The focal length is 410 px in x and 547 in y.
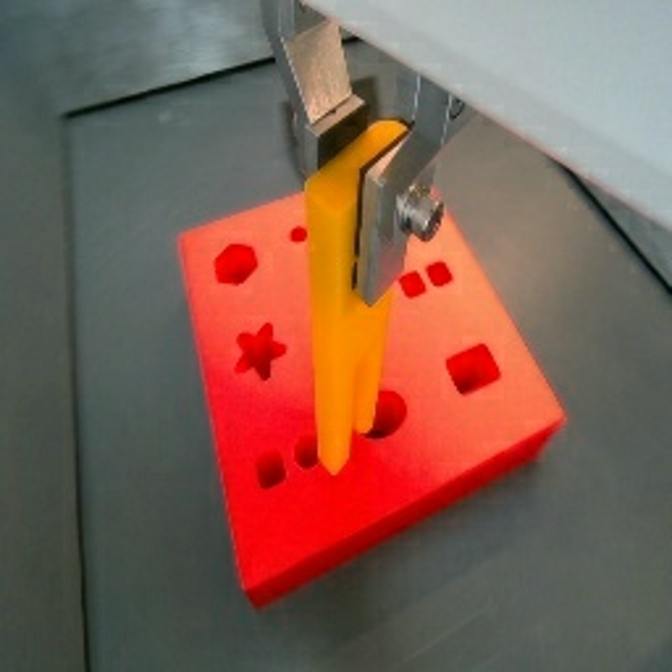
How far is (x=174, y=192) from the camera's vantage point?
0.452m

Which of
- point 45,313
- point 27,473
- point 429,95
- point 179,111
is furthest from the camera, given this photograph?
point 179,111

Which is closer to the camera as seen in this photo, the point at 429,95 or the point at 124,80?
the point at 429,95

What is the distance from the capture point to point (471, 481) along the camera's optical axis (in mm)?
284

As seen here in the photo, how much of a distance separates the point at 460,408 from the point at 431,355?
36 mm

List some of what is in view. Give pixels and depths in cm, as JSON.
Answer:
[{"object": "red block", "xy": [500, 437], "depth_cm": 27.6}]

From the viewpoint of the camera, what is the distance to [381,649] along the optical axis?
264 millimetres

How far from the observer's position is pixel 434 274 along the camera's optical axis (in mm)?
349

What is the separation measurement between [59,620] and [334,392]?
217mm

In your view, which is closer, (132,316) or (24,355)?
(24,355)

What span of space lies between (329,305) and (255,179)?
1.136ft

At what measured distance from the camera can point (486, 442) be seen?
27.4 cm

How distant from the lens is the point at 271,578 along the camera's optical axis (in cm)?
24.1

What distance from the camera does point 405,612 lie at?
0.273 m

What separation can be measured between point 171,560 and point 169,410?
0.091 m

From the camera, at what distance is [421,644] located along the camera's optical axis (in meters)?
0.265

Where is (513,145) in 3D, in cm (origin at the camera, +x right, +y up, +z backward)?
(22.3, 17.5, -49.3)

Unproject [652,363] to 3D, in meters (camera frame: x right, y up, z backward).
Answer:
(0.287, -0.016, -0.360)
